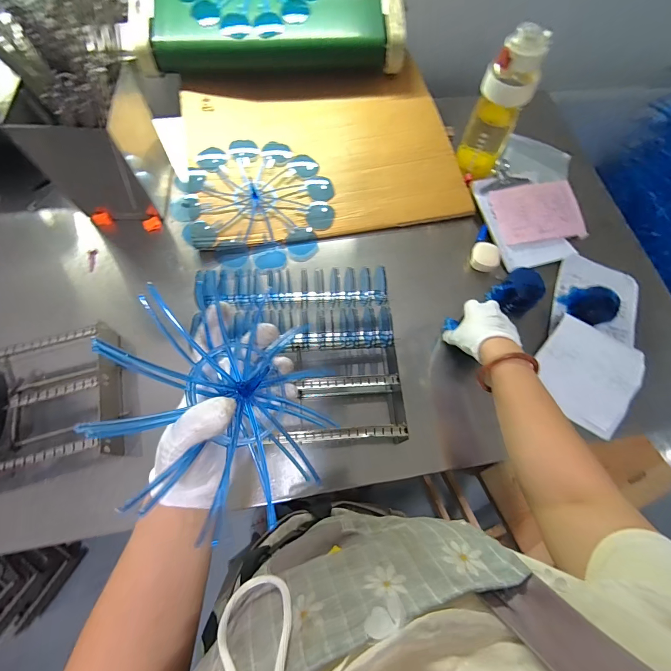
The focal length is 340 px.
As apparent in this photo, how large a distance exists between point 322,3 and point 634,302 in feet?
3.00

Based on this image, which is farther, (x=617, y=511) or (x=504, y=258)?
(x=504, y=258)

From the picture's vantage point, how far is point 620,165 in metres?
0.98

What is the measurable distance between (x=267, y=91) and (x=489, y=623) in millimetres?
1052

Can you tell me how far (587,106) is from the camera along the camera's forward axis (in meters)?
1.07

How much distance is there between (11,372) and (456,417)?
2.441ft

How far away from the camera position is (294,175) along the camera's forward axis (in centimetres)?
73.6

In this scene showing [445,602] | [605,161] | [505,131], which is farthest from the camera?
[605,161]

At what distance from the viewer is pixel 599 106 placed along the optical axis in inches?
40.87

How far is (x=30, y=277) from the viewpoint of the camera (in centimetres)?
71.9

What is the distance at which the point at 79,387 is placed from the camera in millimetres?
497

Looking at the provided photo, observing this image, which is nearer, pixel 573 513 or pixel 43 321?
pixel 573 513

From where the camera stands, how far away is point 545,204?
69.1 centimetres

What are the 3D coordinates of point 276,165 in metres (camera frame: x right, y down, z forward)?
(-0.129, -0.371, 0.735)

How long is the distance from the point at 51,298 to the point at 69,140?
373 millimetres

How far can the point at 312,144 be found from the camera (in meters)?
0.79

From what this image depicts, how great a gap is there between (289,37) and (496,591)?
3.363 feet

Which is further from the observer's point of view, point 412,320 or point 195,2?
point 195,2

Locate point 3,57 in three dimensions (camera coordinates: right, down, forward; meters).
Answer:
(-0.504, -0.422, 0.512)

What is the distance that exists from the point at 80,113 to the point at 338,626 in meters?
0.63

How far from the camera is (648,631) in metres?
0.18

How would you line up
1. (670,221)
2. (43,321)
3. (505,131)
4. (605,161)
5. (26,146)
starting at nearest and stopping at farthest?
1. (26,146)
2. (505,131)
3. (43,321)
4. (670,221)
5. (605,161)

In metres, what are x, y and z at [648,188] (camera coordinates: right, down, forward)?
(0.831, -0.389, 0.894)
